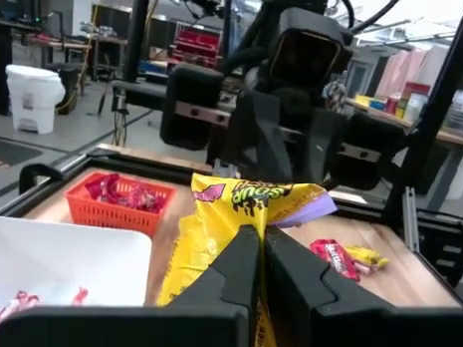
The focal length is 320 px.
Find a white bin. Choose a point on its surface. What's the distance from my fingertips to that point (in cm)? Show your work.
Where the fingertips would meet: pixel (260, 239), depth: about 11.0 cm
White bin: pixel (36, 89), depth: about 321.1 cm
Ahead = object depth - fingertip depth = 321.1 - 11.0 = 310.1 cm
Right of the fingertips: about -196.2 cm
Down from the fingertips: about -95.4 cm
Total distance = sqrt(ahead^2 + right^2 + down^2) = sqrt(310.1^2 + (-196.2)^2 + (-95.4)^2) = 379.2 cm
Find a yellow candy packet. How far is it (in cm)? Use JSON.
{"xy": [235, 202], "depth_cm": 11.3}
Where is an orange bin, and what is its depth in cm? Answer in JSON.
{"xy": [96, 213], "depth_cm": 49.0}
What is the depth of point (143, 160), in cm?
80.6
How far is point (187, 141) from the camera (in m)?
0.256
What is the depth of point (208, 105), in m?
0.236
